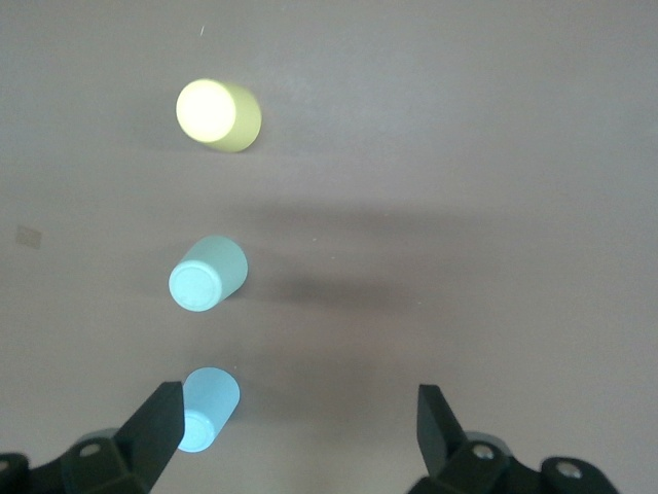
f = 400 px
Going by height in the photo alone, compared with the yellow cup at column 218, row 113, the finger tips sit lower.
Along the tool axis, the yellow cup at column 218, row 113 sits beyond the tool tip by 8.9 in.
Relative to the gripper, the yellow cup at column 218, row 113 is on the left.
